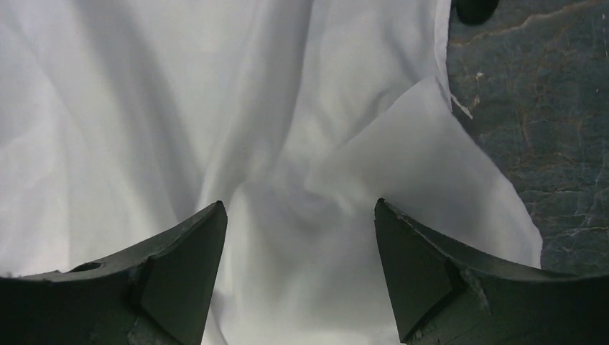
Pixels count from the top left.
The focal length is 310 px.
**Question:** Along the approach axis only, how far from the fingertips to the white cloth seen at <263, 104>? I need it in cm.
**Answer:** I'd say 6.8 centimeters.

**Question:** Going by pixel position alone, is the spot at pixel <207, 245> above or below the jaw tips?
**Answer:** The spot at pixel <207, 245> appears below the jaw tips in the camera image.

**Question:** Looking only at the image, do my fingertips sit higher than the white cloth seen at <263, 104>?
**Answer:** No.

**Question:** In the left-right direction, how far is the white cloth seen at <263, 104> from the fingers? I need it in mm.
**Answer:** It's 22 millimeters left.

